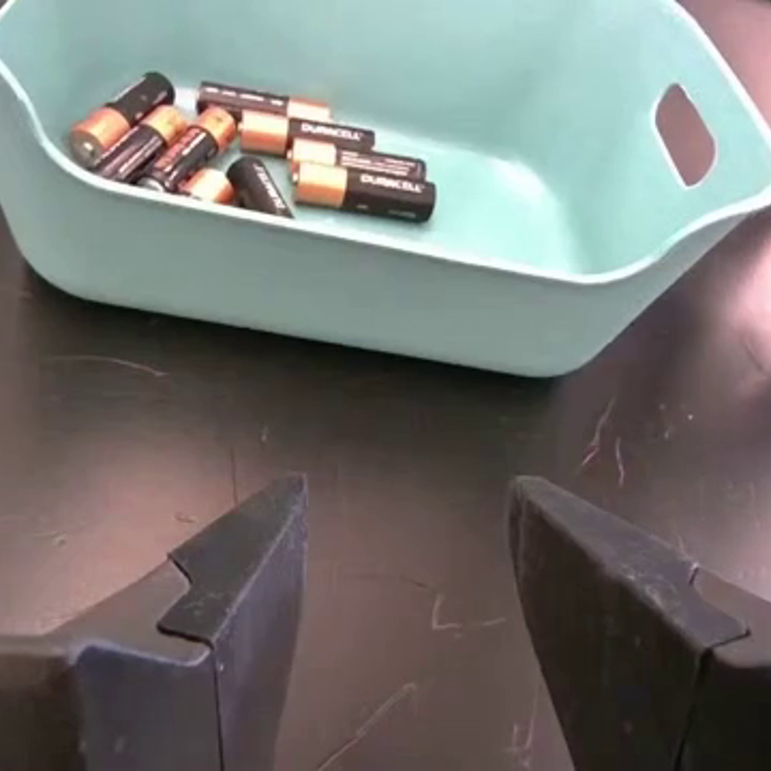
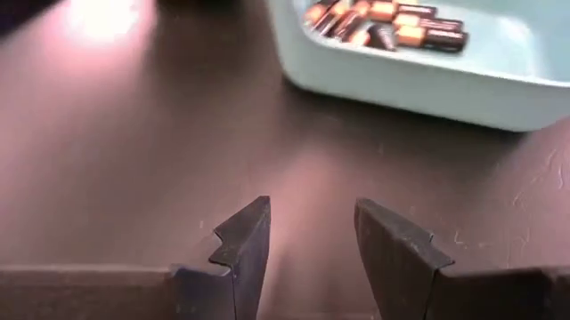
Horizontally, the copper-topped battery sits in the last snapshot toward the right.
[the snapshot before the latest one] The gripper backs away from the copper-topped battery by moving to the right.
